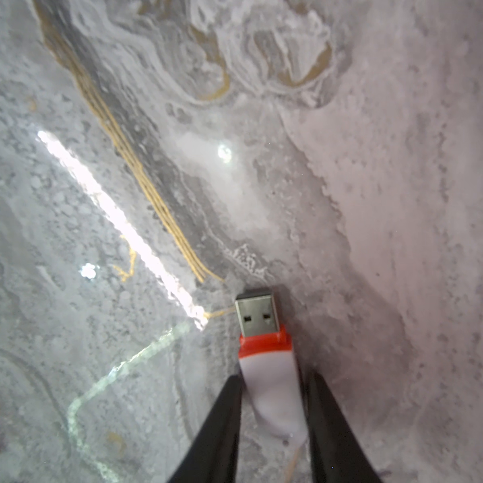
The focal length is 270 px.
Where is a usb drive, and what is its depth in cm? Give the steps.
Location: (267, 358)
Opposite edges: (242, 375), (296, 364)
Size in the image = sqrt((296 - 242)^2 + (375 - 364)^2) = 55 px
True size ≈ 1.8 cm
Depth = focal length * true size / size in the image = 270 * 1.8 / 55 = 8.8 cm
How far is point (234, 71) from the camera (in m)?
0.072
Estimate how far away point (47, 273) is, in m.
0.091
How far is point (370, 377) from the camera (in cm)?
9.4
